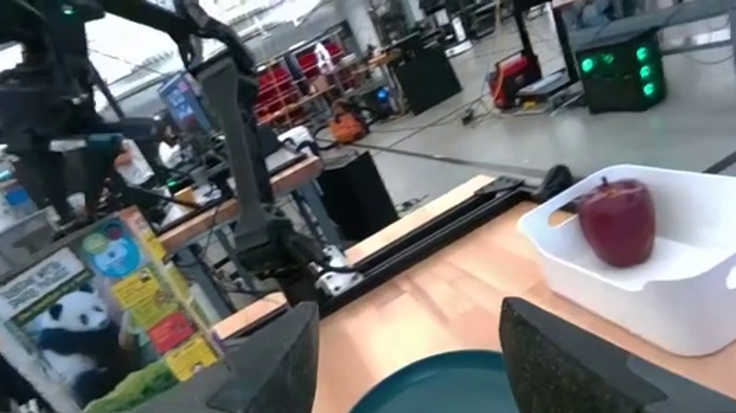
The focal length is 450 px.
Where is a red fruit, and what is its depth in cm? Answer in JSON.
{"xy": [619, 221], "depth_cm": 42.8}
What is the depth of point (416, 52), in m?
5.469
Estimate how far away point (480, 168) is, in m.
3.411
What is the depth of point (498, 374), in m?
0.384
